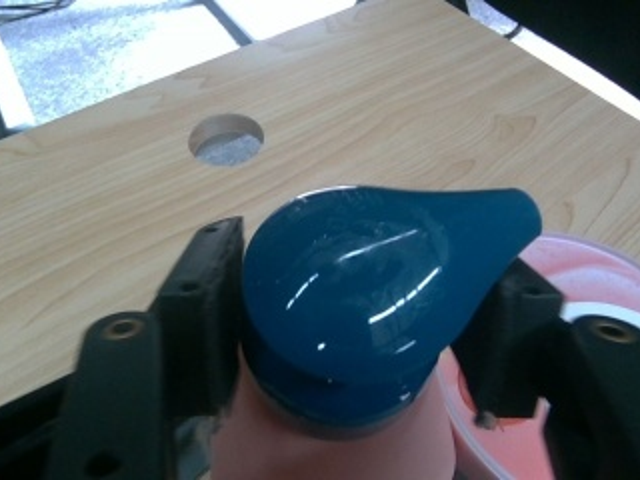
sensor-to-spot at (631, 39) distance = 1.035 meters
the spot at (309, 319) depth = 0.073 meters
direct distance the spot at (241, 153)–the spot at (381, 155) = 0.092 meters
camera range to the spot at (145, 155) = 0.277 meters
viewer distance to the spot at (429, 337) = 0.073 meters
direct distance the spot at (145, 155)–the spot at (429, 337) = 0.253 meters
